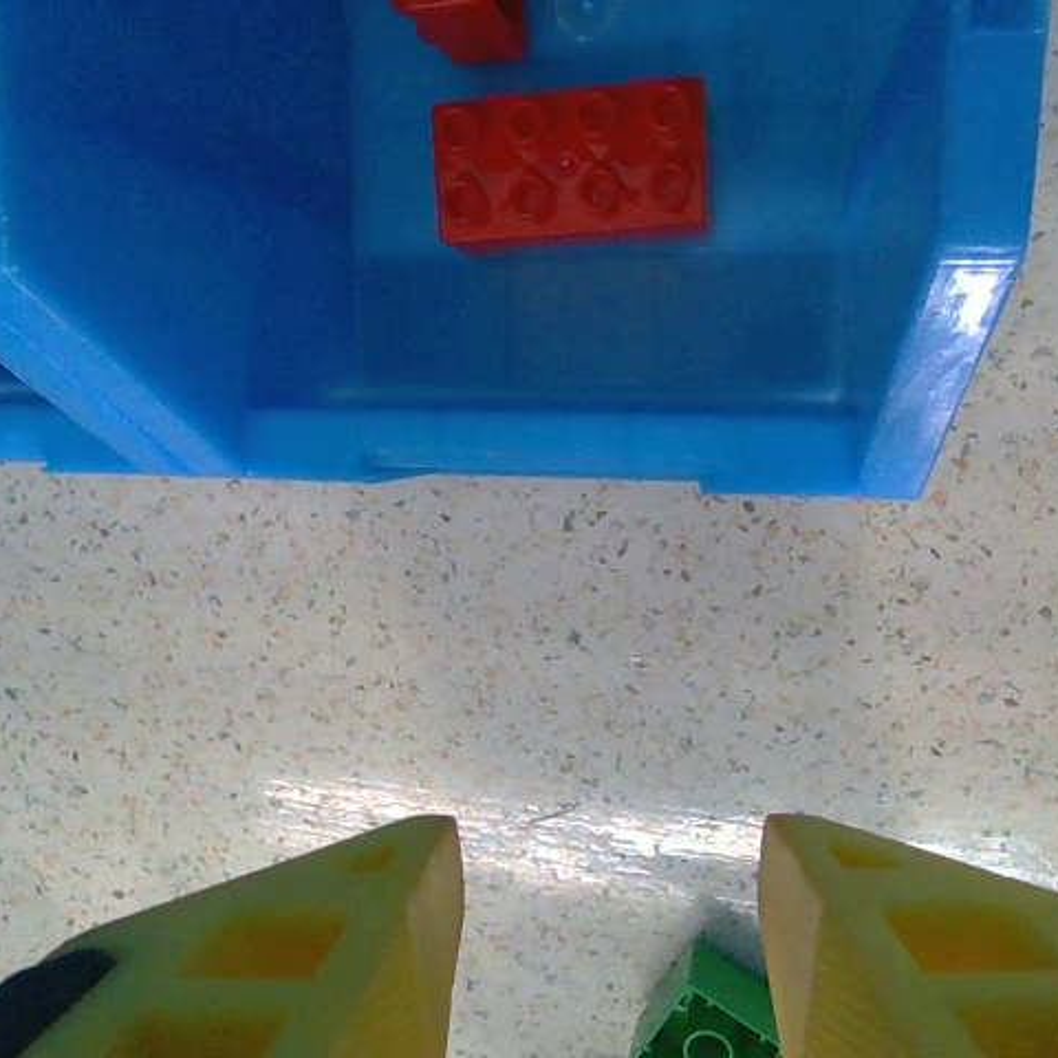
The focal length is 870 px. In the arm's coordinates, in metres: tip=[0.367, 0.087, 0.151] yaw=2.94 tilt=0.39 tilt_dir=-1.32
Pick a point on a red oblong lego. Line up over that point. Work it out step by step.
Red oblong lego: pixel (571, 162)
Going straight down, the gripper lands at: (699, 608)
Gap right in the picture ~ -0.026 m
Gap up in the picture ~ 0.108 m
Picture right, in the arm's axes = (cos(yaw), sin(yaw)) = (cos(2.94), sin(2.94)) = (-0.980, 0.200)
Picture up, in the arm's axes = (-sin(yaw), cos(yaw)) = (-0.200, -0.980)
Move = gap right * picture right + gap up * picture up = -0.026 * (-0.980, 0.200) + 0.108 * (-0.200, -0.980) = (0.004, -0.111) m
New position = tip + move = (0.367, 0.087) + (0.004, -0.111) = (0.371, -0.024) m
Distance to move = sqrt(0.004**2 + (-0.111)**2) = 0.111 m
Lined up to begin with (within 0.02 m)? 0.111 >= 0.02, so no
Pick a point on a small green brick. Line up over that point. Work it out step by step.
Small green brick: pixel (706, 1017)
Going straight down, the gripper lands at: (699, 608)
Gap right in the picture ~ 0.004 m
Gap up in the picture ~ -0.107 m
Picture right, in the arm's axes = (cos(yaw), sin(yaw)) = (cos(2.94), sin(2.94)) = (-0.980, 0.200)
Picture up, in the arm's axes = (-sin(yaw), cos(yaw)) = (-0.200, -0.980)
Move = gap right * picture right + gap up * picture up = 0.004 * (-0.980, 0.200) + (-0.107) * (-0.200, -0.980) = (0.017, 0.106) m
New position = tip + move = (0.367, 0.087) + (0.017, 0.106) = (0.384, 0.193) m
Distance to move = sqrt(0.017**2 + 0.106**2) = 0.107 m
Lined up to begin with (within 0.02 m)? 0.107 >= 0.02, so no
